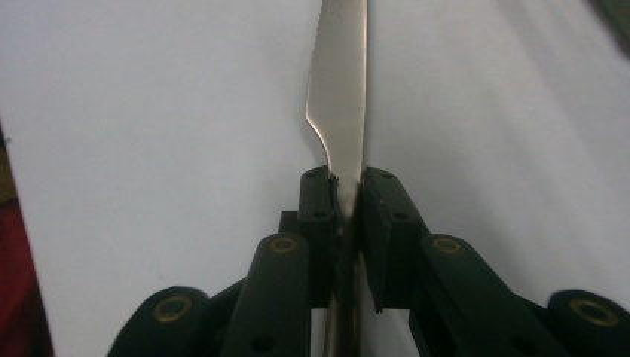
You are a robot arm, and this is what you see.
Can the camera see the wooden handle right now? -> No.
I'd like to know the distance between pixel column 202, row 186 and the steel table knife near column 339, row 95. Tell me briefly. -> About 5.7 centimetres.
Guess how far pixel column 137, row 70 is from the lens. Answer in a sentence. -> It's 12.6 centimetres away.
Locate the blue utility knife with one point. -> There isn't a blue utility knife in this view.
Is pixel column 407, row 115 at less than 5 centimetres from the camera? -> No.
